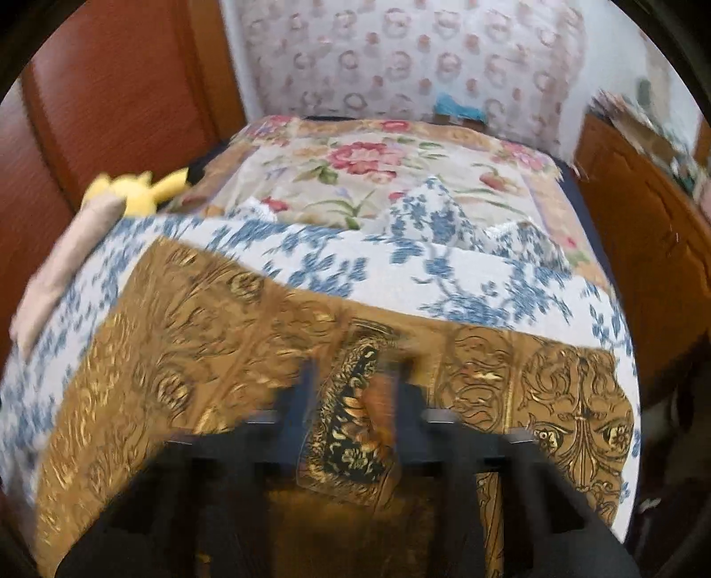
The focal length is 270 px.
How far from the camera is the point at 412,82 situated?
51.87 inches

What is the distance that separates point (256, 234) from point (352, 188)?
574 millimetres

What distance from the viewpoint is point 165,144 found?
788mm

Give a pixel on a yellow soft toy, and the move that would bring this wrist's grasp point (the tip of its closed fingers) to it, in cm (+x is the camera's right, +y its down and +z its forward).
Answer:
(133, 189), offset (-54.4, -30.3, 36.9)

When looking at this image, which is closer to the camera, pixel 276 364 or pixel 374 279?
pixel 276 364

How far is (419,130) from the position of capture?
961 mm

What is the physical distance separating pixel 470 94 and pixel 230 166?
1.480m

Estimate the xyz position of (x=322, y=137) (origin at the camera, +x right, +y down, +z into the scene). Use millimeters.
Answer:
(-107, -651, 1002)

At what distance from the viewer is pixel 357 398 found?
10.1cm

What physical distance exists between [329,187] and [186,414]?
73.2 cm

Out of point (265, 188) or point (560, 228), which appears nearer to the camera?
point (560, 228)

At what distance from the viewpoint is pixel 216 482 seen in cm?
4.6

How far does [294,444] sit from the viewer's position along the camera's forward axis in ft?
0.202

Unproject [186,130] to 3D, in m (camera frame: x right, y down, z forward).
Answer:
(-0.685, -0.695, 0.857)

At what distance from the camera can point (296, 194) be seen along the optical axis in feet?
2.387

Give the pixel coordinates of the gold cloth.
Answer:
[222, 338]

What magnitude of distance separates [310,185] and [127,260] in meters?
0.620

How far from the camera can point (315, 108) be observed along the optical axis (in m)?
1.642

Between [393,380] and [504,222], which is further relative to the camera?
[504,222]
